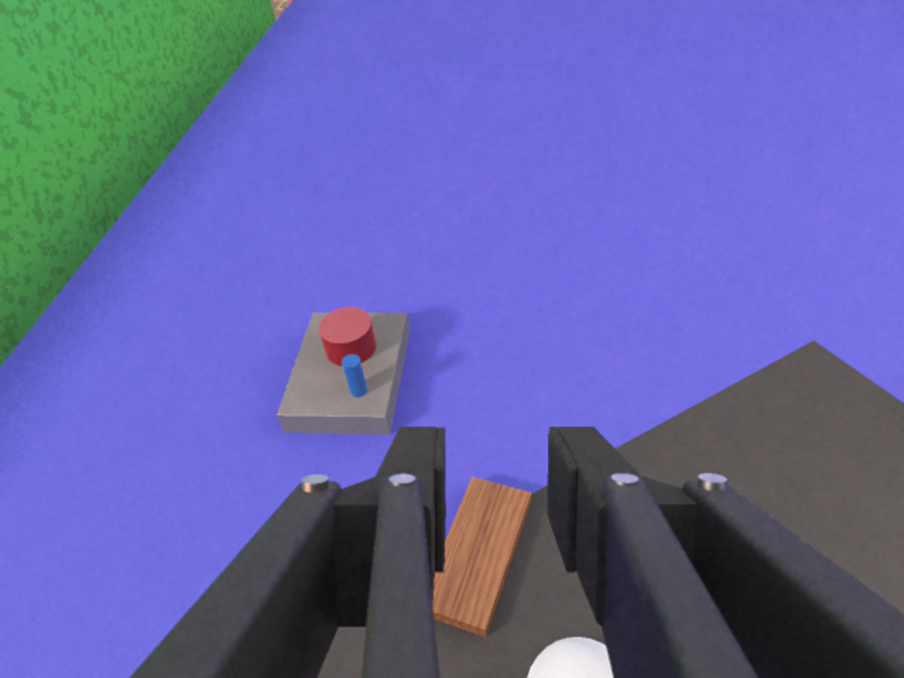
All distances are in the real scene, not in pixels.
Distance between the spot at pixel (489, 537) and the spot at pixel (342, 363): 12 centimeters
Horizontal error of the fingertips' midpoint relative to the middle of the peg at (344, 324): 20 centimeters
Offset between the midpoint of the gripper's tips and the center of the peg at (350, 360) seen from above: 17 centimeters
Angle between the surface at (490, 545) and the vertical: 90°
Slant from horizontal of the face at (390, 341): 0°
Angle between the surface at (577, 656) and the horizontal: 25°
